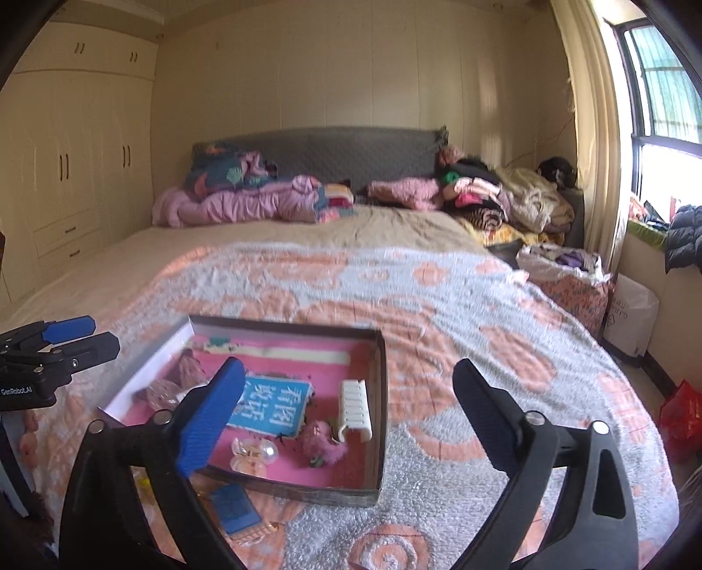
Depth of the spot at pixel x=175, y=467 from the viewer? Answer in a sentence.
The distance from the camera to the spot at pixel x=175, y=467 is 4.8 centimeters.
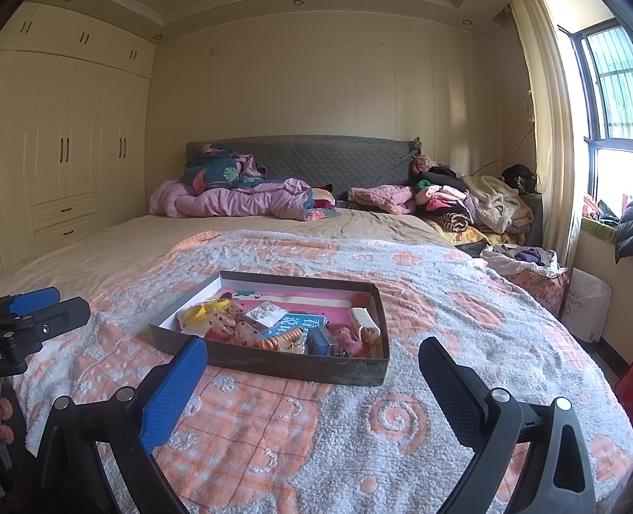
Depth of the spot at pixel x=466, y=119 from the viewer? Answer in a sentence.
The distance from the camera to the spot at pixel x=466, y=119 is 202.1 centimeters.
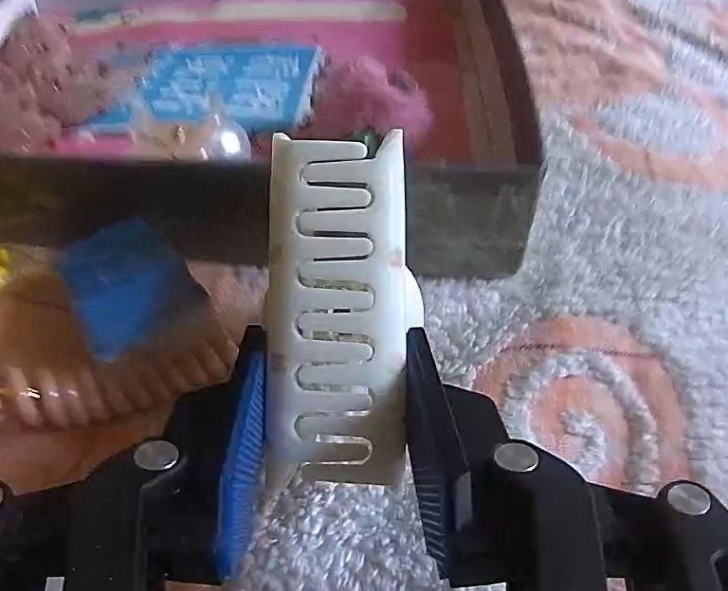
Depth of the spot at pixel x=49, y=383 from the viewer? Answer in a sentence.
The distance from the camera to the spot at pixel x=49, y=383 is 13.5 centimeters.
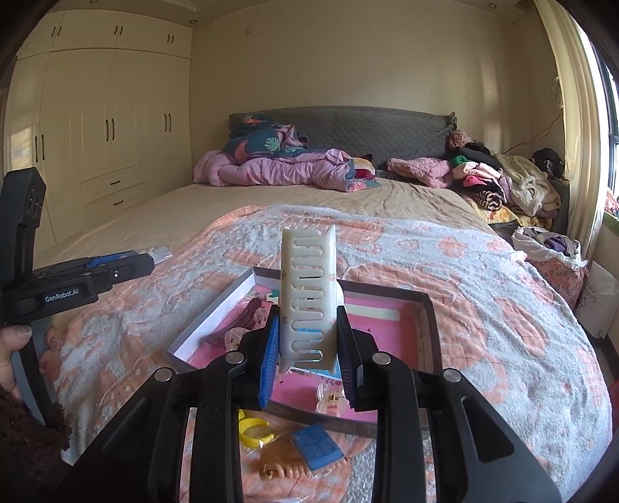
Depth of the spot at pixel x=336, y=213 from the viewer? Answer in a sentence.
The distance from the camera to the spot at pixel x=336, y=213 is 78.9 centimeters.
